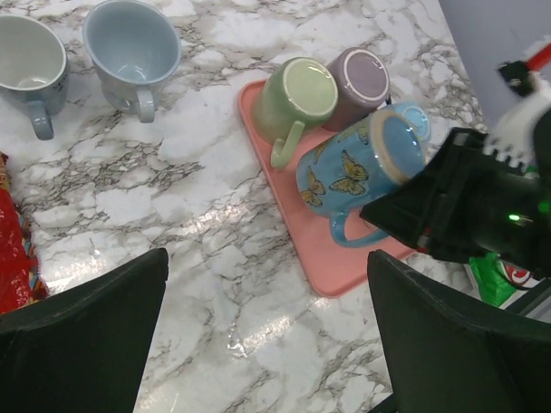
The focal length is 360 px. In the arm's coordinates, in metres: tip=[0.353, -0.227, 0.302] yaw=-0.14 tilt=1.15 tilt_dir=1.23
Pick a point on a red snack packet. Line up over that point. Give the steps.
Red snack packet: at (16, 284)
Spot straight below the gripper: (172, 281)
Gap right in the image ≈ -0.141 m
Gap up in the image ≈ -0.006 m
Image right, in the arm's axes = (cos(yaw), sin(yaw)) = (cos(-0.14), sin(-0.14)) = (0.990, -0.140)
Image up, in the arm's axes = (-sin(yaw), cos(yaw)) = (0.140, 0.990)
Move = gap right × image right + gap up × image up = -0.141 × (0.990, -0.140) + (-0.006) × (0.140, 0.990) = (-0.140, 0.014) m
Target = tip + move = (0.353, -0.227) + (-0.140, 0.014) = (0.213, -0.213) m
Distance to move = √((-0.140)² + 0.014²) = 0.141 m
Lined up before the move (within 0.02 m)? 0.141 ≥ 0.02, so no
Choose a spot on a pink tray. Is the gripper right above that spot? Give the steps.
Pink tray: at (334, 269)
Spot straight below the gripper: (172, 281)
Gap right in the image ≈ 0.212 m
Gap up in the image ≈ 0.020 m
Image right, in the arm's axes = (cos(yaw), sin(yaw)) = (cos(-0.14), sin(-0.14)) = (0.990, -0.140)
Image up, in the arm's axes = (-sin(yaw), cos(yaw)) = (0.140, 0.990)
Move = gap right × image right + gap up × image up = 0.212 × (0.990, -0.140) + 0.020 × (0.140, 0.990) = (0.213, -0.010) m
Target = tip + move = (0.353, -0.227) + (0.213, -0.010) = (0.566, -0.237) m
Distance to move = √(0.213² + (-0.010)²) = 0.213 m
Lined up (within 0.02 m)? 0.213 ≥ 0.02, so no
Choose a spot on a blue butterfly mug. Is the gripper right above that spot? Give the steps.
Blue butterfly mug: at (366, 160)
Spot straight below the gripper: (172, 281)
Gap right in the image ≈ 0.139 m
Gap up in the image ≈ 0.104 m
Image right, in the arm's axes = (cos(yaw), sin(yaw)) = (cos(-0.14), sin(-0.14)) = (0.990, -0.140)
Image up, in the arm's axes = (-sin(yaw), cos(yaw)) = (0.140, 0.990)
Move = gap right × image right + gap up × image up = 0.139 × (0.990, -0.140) + 0.104 × (0.140, 0.990) = (0.152, 0.083) m
Target = tip + move = (0.353, -0.227) + (0.152, 0.083) = (0.505, -0.144) m
Distance to move = √(0.152² + 0.083²) = 0.173 m
Lined up (within 0.02 m)? 0.173 ≥ 0.02, so no
